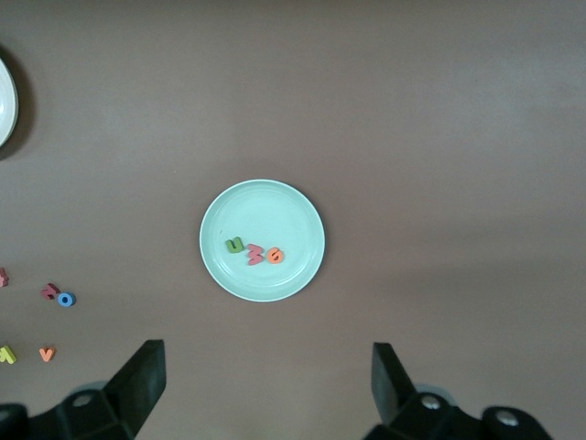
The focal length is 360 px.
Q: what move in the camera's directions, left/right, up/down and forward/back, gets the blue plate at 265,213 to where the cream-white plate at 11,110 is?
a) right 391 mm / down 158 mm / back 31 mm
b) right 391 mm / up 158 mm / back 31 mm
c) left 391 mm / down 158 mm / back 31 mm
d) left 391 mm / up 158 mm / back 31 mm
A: d) left 391 mm / up 158 mm / back 31 mm
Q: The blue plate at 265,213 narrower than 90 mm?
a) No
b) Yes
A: a) No
